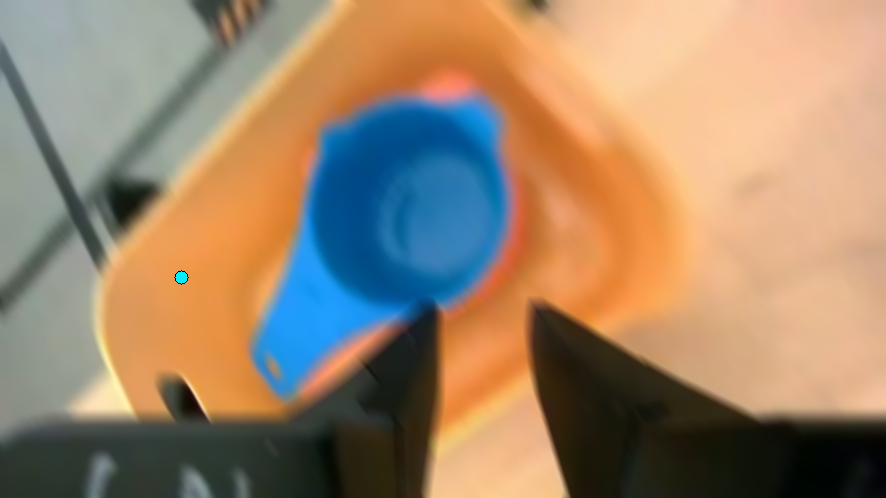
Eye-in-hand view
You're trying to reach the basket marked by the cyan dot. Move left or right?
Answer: left
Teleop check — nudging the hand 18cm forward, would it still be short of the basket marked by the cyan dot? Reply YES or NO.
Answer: NO
